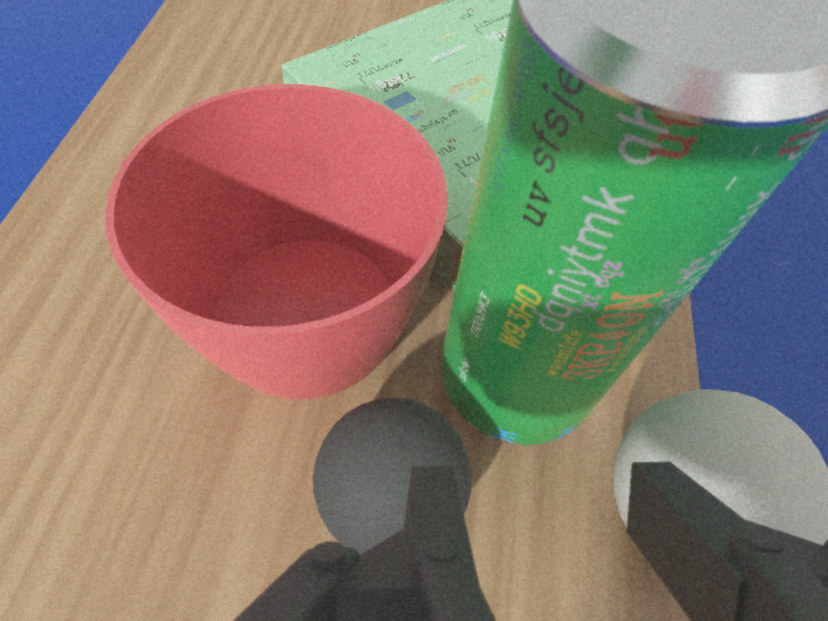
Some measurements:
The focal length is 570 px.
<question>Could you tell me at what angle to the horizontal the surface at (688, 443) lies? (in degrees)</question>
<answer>37°</answer>
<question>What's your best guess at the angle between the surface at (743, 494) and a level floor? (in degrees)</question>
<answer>24°</answer>
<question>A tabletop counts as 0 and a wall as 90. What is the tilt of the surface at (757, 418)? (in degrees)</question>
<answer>23°</answer>
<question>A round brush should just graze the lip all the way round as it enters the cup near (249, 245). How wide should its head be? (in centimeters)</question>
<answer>8.4 cm</answer>
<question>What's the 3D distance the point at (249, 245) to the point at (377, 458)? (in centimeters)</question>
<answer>10.7 cm</answer>
